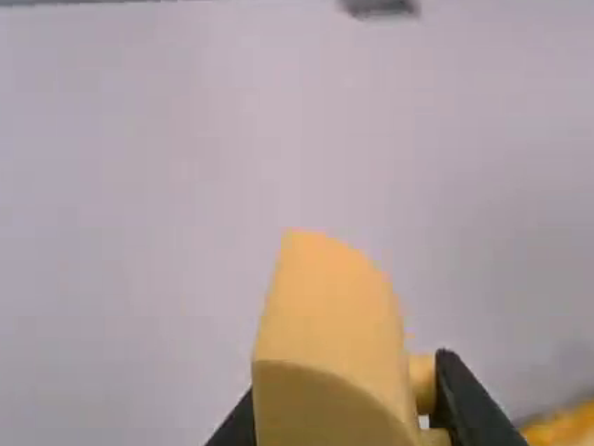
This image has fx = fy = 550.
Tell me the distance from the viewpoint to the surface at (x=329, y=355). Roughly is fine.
roughly 63 millimetres
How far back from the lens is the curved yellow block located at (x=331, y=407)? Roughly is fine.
roughly 61 millimetres
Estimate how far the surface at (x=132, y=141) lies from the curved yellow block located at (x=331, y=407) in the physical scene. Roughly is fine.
roughly 294 millimetres
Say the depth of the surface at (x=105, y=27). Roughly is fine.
roughly 372 millimetres
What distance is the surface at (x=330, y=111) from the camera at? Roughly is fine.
roughly 361 millimetres
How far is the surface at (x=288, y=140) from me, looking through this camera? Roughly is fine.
roughly 345 millimetres
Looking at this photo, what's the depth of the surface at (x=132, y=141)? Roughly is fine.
roughly 329 millimetres
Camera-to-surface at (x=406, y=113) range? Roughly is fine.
roughly 370 millimetres
